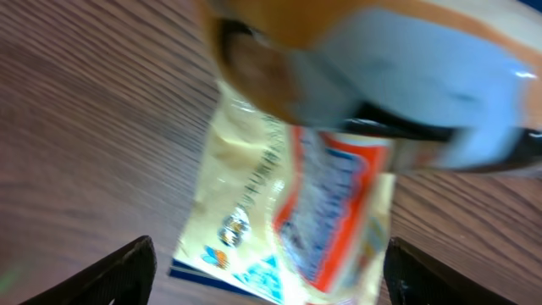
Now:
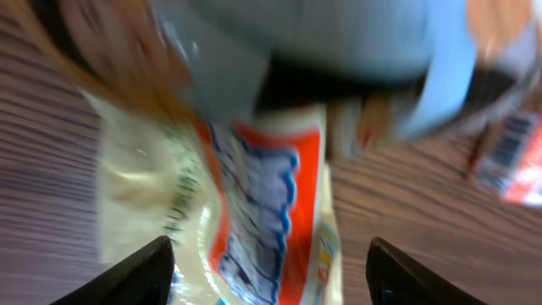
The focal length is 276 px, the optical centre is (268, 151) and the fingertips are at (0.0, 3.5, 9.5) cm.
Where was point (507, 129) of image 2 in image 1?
out of view
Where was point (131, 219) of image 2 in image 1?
[223, 173]
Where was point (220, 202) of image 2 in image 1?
[293, 179]
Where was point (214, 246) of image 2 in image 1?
[280, 212]
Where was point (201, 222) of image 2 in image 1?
[273, 190]
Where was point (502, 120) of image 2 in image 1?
out of view
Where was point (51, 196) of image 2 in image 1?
[173, 142]
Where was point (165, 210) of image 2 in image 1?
[248, 174]
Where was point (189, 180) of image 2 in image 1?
[272, 155]
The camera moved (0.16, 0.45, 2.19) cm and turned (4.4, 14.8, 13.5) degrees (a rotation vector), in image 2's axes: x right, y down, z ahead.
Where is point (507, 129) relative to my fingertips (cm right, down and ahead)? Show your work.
In image 1: out of view, so can't triangulate
Depth ≈ 14.1 cm
Right of the camera ≈ 12.4 cm
Down from the camera ≈ -1.2 cm
From the fingertips = (right, down, depth) − fingertips = (12.4, -1.2, 14.1) − (0.0, 3.5, 9.5) = (12.4, -4.7, 4.6) cm
If I closed now, would that point be between the fingertips? no
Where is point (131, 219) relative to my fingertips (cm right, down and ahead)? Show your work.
In image 1: (223, 173)
Lens distortion: small
Corrected for the turn = (223, 173) rotated by (-4.4, -14.8, -13.5) degrees = (154, 217)
Shift in x = 154 − 131 = 23 px
Pixels from centre = 154 − 268 = -114 px
Depth = (focal length × move right − pixels from centre × move ahead) ÷ shift = (276 × 0.16 − (-114) × 2.19) ÷ 23 = (44.16 − (-249.66)) ÷ 23 = 293.82 ÷ 23 = 12.8 cm
Right of the camera = (x − centre x) × depth ÷ focal length = (131 − 268) × 12.8 ÷ 276 = -6.4 cm
Down from the camera = (y − centre y) × depth ÷ focal length = (219 − 151) × 12.8 ÷ 276 = 3.2 cm
From the fingertips = (right, down, depth) − fingertips = (-6.4, 3.2, 12.8) − (0.0, 3.5, 9.5) = (-6.4, -0.3, 3.3) cm
If I closed now, would that point be between the fingertips? no
